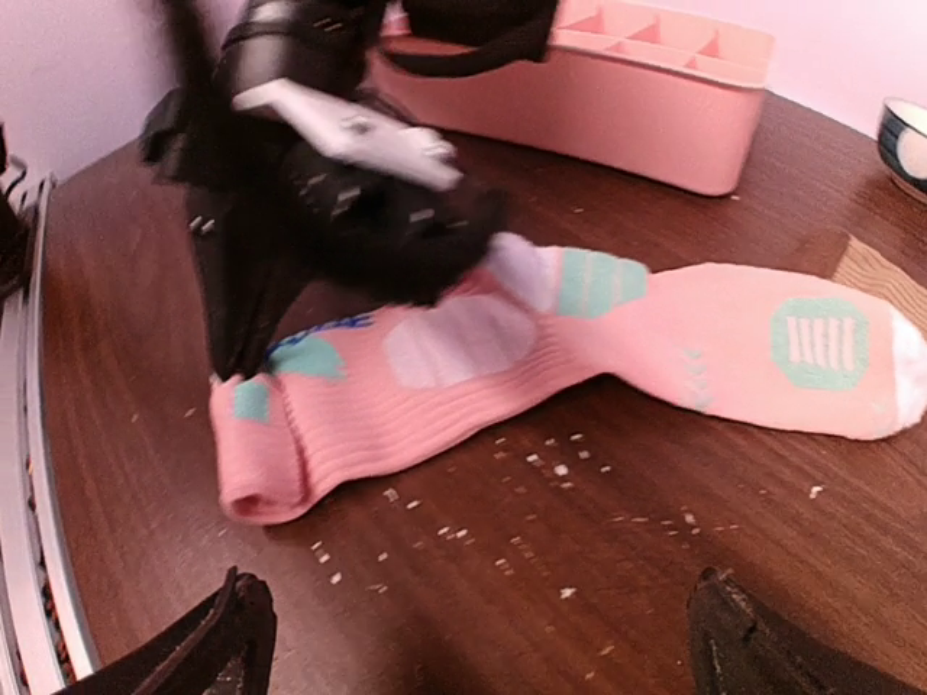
The axial distance from the jaws to the pink tray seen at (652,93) is 22.3 centimeters.
In the left-right direction, the sock seen at (362,397) is displaced from the claw by 4.4 centimeters to the left.
For alignment with the pink tray, the direction of travel is right.
